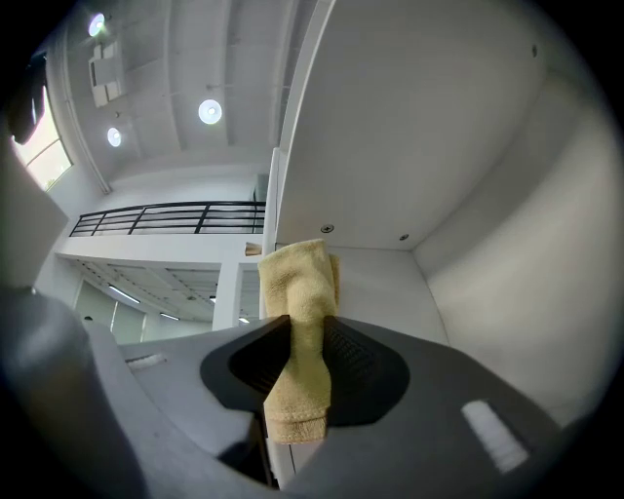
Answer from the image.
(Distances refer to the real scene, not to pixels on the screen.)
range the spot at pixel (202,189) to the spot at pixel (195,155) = 0.72 meters
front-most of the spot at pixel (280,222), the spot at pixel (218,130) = the spot at pixel (280,222)
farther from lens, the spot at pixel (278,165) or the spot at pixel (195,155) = the spot at pixel (195,155)
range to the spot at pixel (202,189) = 2.43 meters
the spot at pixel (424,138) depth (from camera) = 0.08 meters
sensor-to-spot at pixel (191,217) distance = 1.95 meters
